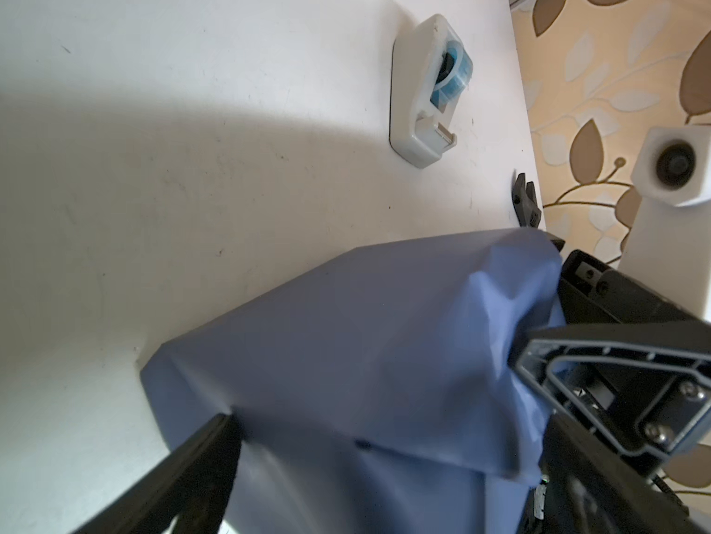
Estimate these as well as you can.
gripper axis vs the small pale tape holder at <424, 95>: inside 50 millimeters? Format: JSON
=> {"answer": false}
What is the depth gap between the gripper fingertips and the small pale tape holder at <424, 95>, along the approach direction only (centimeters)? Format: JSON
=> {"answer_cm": 23.8}
